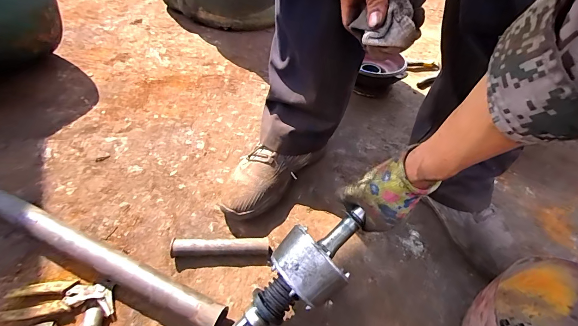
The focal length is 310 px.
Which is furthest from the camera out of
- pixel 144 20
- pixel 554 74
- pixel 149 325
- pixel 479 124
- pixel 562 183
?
pixel 144 20

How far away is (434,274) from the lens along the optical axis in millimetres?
498

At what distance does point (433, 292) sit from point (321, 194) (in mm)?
243

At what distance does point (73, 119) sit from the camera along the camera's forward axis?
70.4 centimetres

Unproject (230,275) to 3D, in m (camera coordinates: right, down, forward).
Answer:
(-0.087, 0.170, 0.489)

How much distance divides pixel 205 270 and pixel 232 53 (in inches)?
25.18

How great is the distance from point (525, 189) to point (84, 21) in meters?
1.279

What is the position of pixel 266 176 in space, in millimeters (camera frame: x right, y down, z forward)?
(-38, 22, 545)

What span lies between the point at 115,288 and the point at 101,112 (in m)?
0.424

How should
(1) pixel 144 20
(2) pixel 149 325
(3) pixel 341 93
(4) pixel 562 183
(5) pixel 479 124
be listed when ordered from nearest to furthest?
1. (5) pixel 479 124
2. (2) pixel 149 325
3. (3) pixel 341 93
4. (4) pixel 562 183
5. (1) pixel 144 20

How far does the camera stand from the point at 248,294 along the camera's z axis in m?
0.474

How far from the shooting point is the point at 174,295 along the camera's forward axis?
42.7 centimetres

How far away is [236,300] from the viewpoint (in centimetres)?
46.7

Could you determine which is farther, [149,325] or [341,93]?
[341,93]

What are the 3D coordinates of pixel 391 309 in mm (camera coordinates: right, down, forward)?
(151, 214, 460)

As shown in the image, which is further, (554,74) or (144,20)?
(144,20)

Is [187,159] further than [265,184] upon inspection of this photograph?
Yes

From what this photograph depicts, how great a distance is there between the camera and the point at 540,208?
0.592 metres

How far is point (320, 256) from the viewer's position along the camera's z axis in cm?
38.5

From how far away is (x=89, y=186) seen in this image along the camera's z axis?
1.935ft

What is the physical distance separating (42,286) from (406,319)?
511 mm

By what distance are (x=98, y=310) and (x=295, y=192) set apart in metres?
0.337

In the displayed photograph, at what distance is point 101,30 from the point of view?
3.184ft
